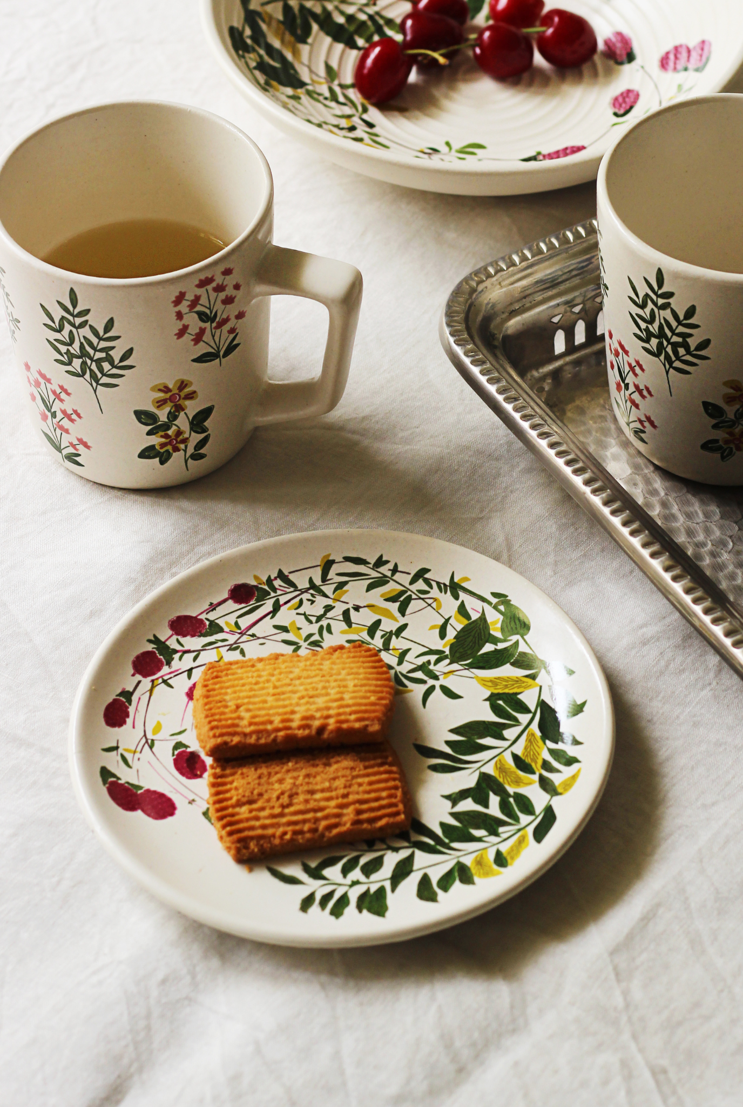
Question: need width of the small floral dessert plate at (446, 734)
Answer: ~0.164 meters

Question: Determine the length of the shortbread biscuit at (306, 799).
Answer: ~0.056 meters

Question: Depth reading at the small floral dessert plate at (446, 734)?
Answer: ~0.464 meters

